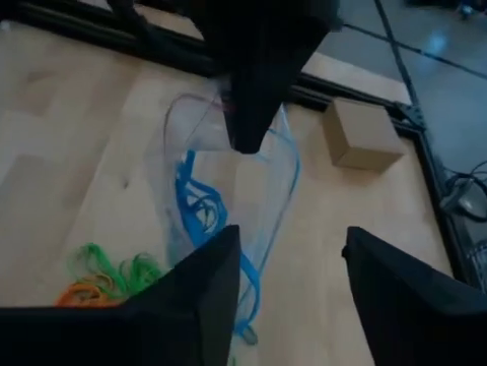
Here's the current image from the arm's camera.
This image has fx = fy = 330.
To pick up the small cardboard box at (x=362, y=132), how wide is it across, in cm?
12.9 cm.
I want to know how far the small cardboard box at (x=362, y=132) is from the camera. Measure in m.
0.530 m.
